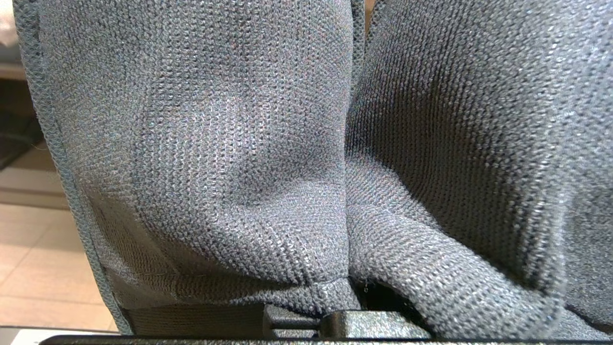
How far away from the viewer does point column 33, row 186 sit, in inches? I'd estimate 33.1 inches.
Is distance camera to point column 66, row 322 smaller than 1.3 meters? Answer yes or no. Yes.
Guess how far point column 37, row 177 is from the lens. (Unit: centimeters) Looks like 86.4 centimeters.
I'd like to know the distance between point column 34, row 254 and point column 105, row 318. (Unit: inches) The distance is about 11.2 inches.
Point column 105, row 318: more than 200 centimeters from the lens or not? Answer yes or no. No.
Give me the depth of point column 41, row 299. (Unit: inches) Around 27.6 inches.
